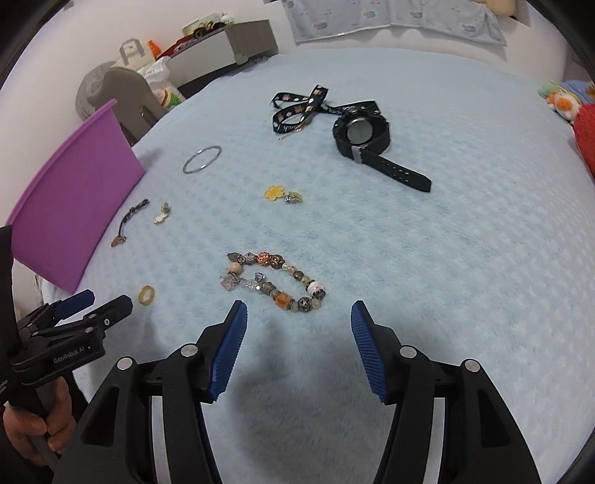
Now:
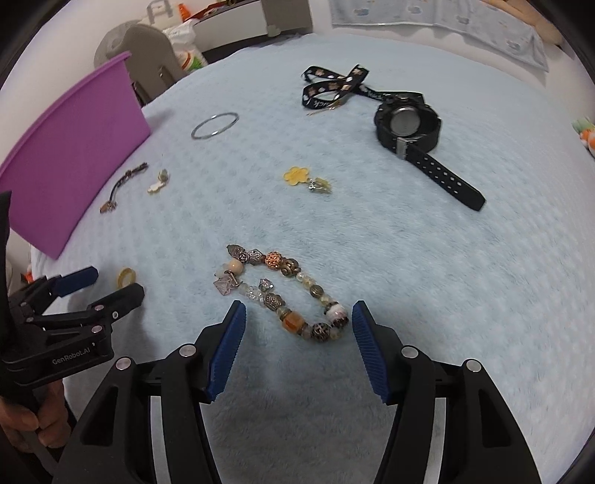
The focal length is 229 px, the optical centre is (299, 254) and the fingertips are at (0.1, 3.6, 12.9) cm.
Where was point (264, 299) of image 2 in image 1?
[259, 287]
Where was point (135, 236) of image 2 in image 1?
[149, 260]
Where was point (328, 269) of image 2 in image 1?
[306, 258]
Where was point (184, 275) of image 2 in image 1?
[196, 282]
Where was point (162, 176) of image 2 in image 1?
[164, 208]
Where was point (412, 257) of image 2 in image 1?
[370, 238]
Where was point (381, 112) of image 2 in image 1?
[337, 127]
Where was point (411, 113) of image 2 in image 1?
[364, 122]
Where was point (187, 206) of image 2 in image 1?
[191, 230]
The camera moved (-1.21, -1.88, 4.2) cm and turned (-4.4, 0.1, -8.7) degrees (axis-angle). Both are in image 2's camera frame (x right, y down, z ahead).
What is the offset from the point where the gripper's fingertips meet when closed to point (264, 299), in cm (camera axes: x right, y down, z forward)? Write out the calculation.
Same point in image 1: (259, 287)
Lens distortion: small
With the camera's turn undone = (259, 287) rotated by (4.4, -0.1, 8.7) degrees = (256, 263)
Disparity in y = 263 − 299 = -36 px
Pixels from centre = 263 − 254 = 9 px
Depth = (focal length × move down − pixels from centre × move ahead) / disparity = (229 × (-1.88) − 9 × 4.2) / (-36) = (-430.52 − 37.8) / (-36) = -468.32 / (-36) = 13.0 cm
Right of the camera = (x − centre x) × depth / focal length = (264 − 299) × 13.0 / 229 = -2.0 cm
Down from the camera = (y − centre y) × depth / focal length = (299 − 254) × 13.0 / 229 = 2.6 cm
Offset = (right, down, depth) − fingertips = (-2.0, 2.6, 13.0) − (0.1, 3.6, 12.9) = (-2.1, -1.0, 0.1) cm
Between the fingers? maybe
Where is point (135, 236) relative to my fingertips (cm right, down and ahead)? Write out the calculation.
Same point in image 1: (149, 260)
Lens distortion: large, but it has little effect on this depth
With the camera's turn undone = (149, 260) rotated by (4.4, -0.1, 8.7) degrees = (150, 220)
Disparity in y = 220 − 236 = -16 px
Pixels from centre = 220 − 254 = -34 px
Depth = (focal length × move down − pixels from centre × move ahead) / disparity = (229 × (-1.88) − (-34) × 4.2) / (-16) = (-430.52 − (-142.8)) / (-16) = -287.72 / (-16) = 18.0 cm
Right of the camera ≈ -15.8 cm
Down from the camera ≈ -1.8 cm
Offset = (right, down, depth) − fingertips = (-15.8, -1.8, 18.0) − (0.1, 3.6, 12.9) = (-15.9, -5.4, 5.1) cm
Between the fingers? no
